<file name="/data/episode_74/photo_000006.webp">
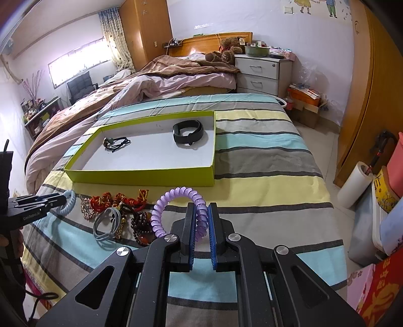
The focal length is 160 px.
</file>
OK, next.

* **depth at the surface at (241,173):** 0.200 metres
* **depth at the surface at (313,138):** 1.042 metres
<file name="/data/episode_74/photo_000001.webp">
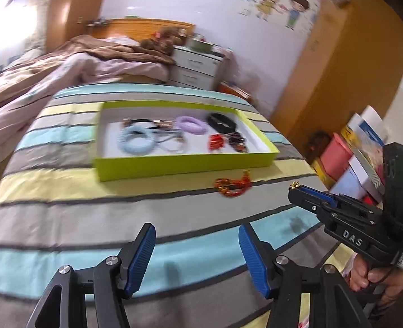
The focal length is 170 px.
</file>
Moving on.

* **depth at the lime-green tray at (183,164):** 0.206 metres
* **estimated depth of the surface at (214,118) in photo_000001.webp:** 0.327 metres
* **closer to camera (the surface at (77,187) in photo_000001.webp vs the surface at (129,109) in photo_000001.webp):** the surface at (77,187) in photo_000001.webp
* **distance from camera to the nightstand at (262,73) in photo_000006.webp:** 0.973 metres
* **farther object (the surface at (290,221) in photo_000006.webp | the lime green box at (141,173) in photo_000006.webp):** the lime green box at (141,173) in photo_000006.webp
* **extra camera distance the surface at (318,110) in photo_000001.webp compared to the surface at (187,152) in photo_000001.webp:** 0.585 metres
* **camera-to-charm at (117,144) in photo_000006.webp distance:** 0.278 metres
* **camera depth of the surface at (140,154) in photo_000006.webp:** 0.257 metres
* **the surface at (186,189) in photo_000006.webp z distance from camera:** 0.138 metres
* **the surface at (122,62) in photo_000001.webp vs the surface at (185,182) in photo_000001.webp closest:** the surface at (185,182) in photo_000001.webp
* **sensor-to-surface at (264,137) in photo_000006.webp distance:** 0.252 metres
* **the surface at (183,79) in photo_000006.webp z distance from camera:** 0.944 metres
